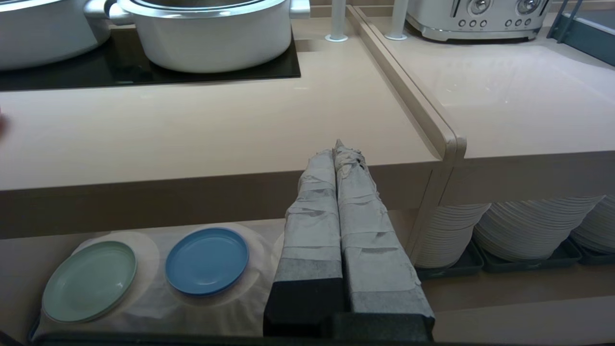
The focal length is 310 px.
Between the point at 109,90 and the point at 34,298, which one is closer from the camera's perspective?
the point at 109,90

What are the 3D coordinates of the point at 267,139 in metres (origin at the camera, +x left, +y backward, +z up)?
(0.058, -0.430, 0.048)

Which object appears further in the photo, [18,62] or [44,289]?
[44,289]

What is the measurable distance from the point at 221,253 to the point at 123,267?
0.757 feet

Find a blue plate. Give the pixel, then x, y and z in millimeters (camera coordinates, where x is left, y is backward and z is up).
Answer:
(206, 261), at (247, -740, -212)

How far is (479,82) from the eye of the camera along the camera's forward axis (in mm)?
568

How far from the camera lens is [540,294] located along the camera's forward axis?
756 mm

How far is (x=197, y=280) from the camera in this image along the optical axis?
703 mm

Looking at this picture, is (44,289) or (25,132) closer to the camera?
(25,132)

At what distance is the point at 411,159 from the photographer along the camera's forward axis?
39.5 centimetres

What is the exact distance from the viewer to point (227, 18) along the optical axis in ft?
1.68

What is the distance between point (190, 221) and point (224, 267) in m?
0.34

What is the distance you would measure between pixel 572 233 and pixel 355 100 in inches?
30.32

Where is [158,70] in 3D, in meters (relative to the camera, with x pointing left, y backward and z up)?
(0.296, -0.603, 0.202)

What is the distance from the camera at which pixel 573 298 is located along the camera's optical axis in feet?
2.46

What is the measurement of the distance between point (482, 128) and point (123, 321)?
788mm

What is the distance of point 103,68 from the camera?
60.8 centimetres

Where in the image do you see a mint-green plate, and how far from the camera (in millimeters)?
[89, 281], 707 millimeters

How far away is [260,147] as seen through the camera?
16.41 inches
